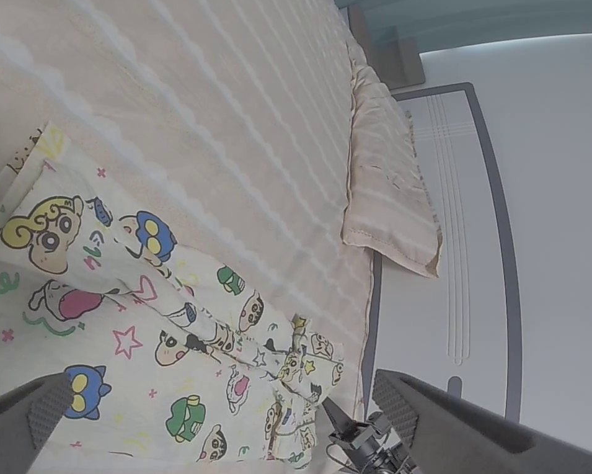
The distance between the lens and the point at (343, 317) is 764 mm.
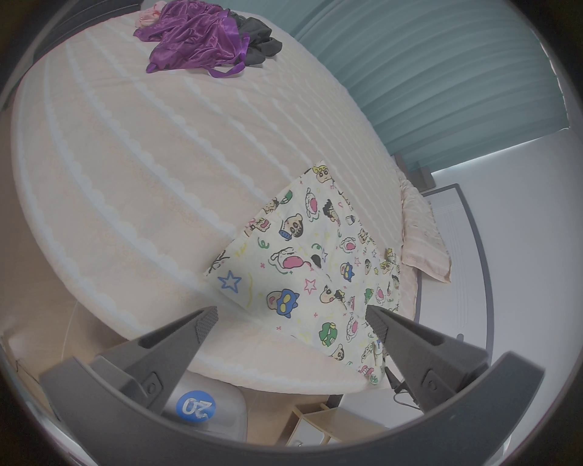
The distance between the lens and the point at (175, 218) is 159 mm.
